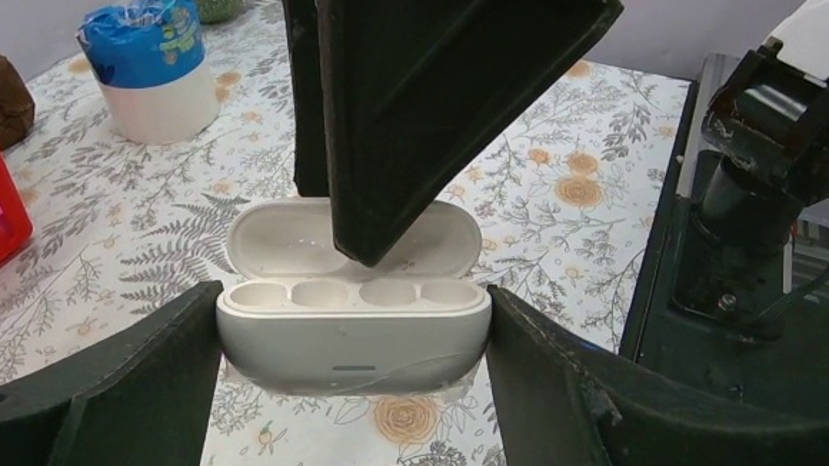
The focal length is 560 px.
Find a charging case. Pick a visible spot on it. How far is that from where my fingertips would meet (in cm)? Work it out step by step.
Where the fingertips would meet: pixel (355, 299), depth ≈ 14.9 cm
Charging case: pixel (319, 325), depth ≈ 12.6 cm
Forward = object depth - fingertip depth = 12.6 - 14.9 = -2.3 cm
Right of the fingertips ≈ -0.8 cm
Down from the fingertips ≈ 0.3 cm
Total distance = √(forward² + right² + down²) = √((-2.3)² + (-0.8)² + 0.3²) = 2.5 cm
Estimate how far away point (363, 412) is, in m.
0.355
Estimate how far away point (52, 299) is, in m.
0.435
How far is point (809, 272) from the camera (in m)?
0.416
